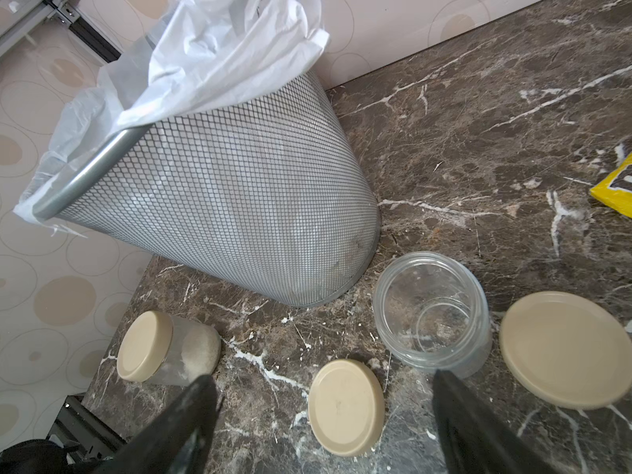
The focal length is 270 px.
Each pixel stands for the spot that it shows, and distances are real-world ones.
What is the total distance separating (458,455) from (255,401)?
333 millimetres

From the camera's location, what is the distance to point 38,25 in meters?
0.61

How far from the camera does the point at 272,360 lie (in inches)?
14.44

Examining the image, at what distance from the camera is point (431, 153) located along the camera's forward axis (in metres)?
0.38

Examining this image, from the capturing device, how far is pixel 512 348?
8.67 inches

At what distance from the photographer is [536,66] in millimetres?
346

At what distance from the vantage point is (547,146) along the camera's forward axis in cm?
29.3

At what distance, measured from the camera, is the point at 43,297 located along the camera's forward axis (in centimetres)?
59.8

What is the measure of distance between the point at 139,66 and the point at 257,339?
1.157ft

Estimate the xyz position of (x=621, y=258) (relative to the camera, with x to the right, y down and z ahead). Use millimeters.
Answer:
(264, 18, 219)

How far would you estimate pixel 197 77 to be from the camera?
128 millimetres

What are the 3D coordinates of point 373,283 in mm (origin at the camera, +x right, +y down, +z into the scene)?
(74, 56, 336)

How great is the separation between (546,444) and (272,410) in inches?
10.76

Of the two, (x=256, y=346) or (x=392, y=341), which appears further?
(x=256, y=346)

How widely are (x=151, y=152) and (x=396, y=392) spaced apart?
0.938 ft

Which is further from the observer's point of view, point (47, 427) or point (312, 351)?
point (47, 427)

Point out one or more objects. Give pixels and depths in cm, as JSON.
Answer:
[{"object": "empty jar", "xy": [433, 312], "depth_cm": 28.0}]

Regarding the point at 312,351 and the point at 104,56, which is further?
the point at 104,56
